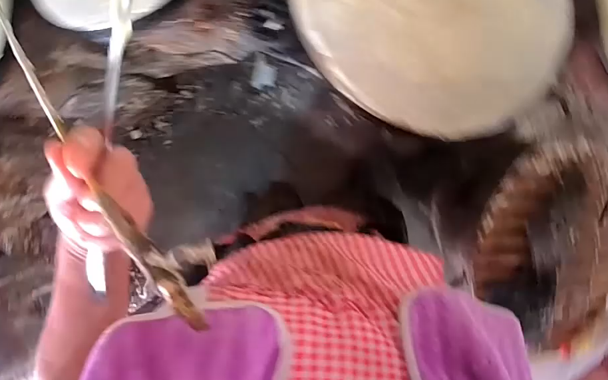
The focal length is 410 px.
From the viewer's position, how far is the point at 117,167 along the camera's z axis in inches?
10.01

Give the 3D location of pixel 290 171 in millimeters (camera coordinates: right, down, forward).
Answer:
(-43, -59, 1327)

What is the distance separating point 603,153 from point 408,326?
53.1cm

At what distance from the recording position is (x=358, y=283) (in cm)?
34.8

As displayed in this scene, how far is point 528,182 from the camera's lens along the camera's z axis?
571 millimetres

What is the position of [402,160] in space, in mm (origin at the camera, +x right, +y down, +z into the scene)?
(285, -77, 1159)

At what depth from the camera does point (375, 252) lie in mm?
389

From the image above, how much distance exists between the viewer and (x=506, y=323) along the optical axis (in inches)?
12.04

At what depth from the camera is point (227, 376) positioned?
193mm

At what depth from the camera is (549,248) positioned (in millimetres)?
571

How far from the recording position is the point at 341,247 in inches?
15.61

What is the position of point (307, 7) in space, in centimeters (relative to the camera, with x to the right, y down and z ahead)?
(1.0, -22.7, 48.0)

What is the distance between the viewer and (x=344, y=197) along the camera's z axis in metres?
1.286

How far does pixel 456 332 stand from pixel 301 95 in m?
1.101
